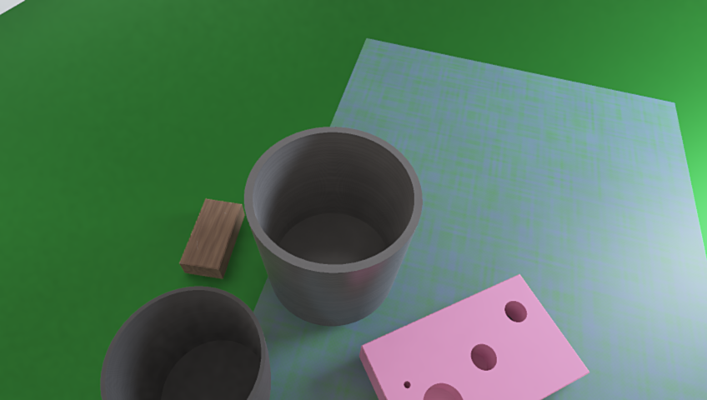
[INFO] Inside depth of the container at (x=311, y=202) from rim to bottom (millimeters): 91 millimetres
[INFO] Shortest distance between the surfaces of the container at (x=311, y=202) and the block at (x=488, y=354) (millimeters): 22 millimetres
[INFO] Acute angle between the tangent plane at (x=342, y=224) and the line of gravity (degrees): 90°
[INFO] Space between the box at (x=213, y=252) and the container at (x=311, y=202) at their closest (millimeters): 29 millimetres
